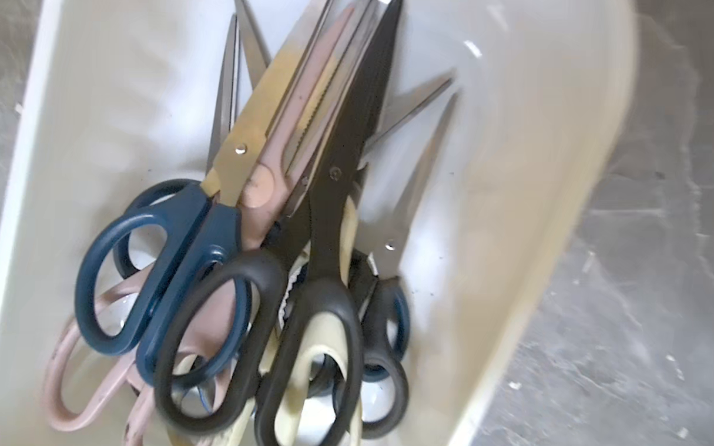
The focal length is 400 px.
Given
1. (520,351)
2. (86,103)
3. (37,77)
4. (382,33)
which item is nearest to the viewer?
(37,77)

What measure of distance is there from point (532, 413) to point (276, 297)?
14.2 centimetres

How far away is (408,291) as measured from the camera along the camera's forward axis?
18.8 cm

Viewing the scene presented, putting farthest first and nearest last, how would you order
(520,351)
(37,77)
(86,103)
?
(520,351) > (86,103) > (37,77)

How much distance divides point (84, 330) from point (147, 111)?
0.095 m

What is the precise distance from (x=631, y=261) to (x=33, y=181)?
24.3 centimetres

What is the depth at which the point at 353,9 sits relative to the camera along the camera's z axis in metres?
0.173

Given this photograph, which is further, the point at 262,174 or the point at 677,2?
the point at 677,2

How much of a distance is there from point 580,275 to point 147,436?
19.6 centimetres

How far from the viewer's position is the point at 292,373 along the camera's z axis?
0.135 m

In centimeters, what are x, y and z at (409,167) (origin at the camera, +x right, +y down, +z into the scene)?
(2.2, -2.2, 18.2)

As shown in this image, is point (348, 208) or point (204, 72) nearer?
point (348, 208)

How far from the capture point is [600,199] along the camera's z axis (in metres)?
0.187

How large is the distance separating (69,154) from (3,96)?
3.08 inches

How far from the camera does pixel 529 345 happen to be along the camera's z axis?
0.633ft

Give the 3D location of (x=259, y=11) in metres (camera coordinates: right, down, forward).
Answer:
(-0.043, -0.085, 0.174)

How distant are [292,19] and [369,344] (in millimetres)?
134

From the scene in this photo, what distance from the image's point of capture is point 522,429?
197 mm

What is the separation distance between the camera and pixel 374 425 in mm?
174

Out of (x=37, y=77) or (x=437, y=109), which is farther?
(x=437, y=109)

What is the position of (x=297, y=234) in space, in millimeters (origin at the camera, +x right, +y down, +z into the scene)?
(-23, 4, 146)

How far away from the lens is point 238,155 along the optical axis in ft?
0.501

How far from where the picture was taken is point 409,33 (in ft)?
0.578
